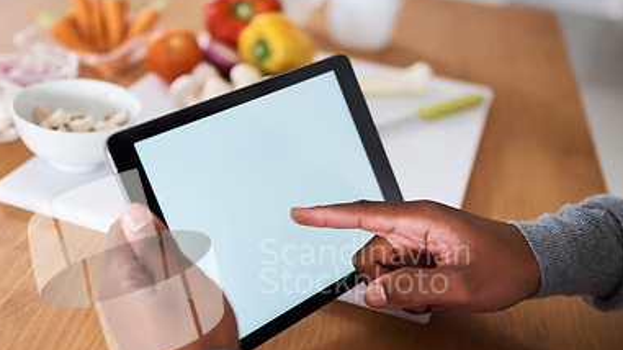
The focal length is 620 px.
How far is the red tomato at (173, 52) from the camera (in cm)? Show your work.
Edge pixels: (146, 66), (196, 37)
Physical size ≈ 9.5 cm
Apparent size = √((196 − 146)² + (66 − 37)²) = 58 px
Distance from the camera = focal length × physical size ÷ apparent size = 620 × 9.5 ÷ 58 = 101.6 cm
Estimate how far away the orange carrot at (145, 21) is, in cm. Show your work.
Edge pixels: (126, 34), (164, 6)
Physical size ≈ 8.1 cm
Apparent size = √((164 − 126)² + (34 − 6)²) = 47 px
Distance from the camera = focal length × physical size ÷ apparent size = 620 × 8.1 ÷ 47 = 106.9 cm
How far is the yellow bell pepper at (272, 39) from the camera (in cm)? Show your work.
Edge pixels: (237, 50), (316, 50)
Physical size ≈ 13.1 cm
Apparent size = 316 − 237 = 79 px
Distance from the camera = focal length × physical size ÷ apparent size = 620 × 13.1 ÷ 79 = 102.8 cm
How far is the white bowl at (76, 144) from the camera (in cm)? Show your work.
Edge pixels: (11, 110), (141, 110)
Physical size ≈ 16.8 cm
Apparent size = 141 − 11 = 130 px
Distance from the camera = focal length × physical size ÷ apparent size = 620 × 16.8 ÷ 130 = 80.1 cm
